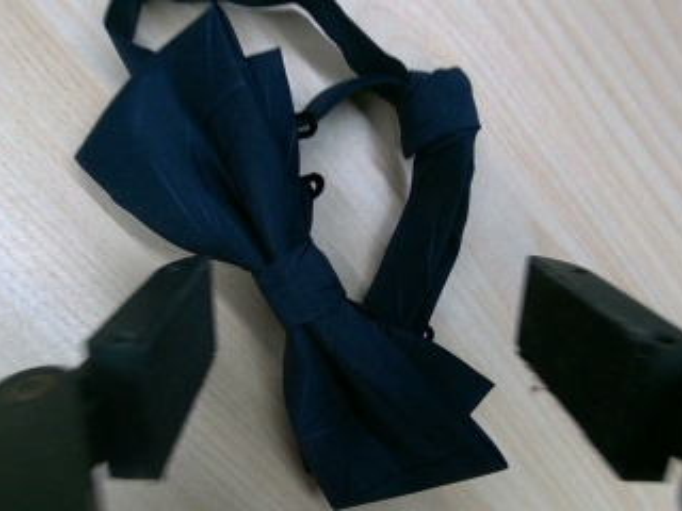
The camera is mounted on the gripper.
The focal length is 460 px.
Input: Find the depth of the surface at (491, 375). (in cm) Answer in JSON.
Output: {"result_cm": 14.6}
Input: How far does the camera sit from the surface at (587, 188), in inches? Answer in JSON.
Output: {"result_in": 6.0}
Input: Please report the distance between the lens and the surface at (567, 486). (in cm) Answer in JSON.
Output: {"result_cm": 15.5}
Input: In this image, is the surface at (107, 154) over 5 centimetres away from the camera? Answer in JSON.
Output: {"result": true}
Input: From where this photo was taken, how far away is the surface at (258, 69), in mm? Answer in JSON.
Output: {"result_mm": 88}
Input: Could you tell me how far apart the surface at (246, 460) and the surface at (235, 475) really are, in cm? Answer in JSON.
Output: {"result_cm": 0.5}
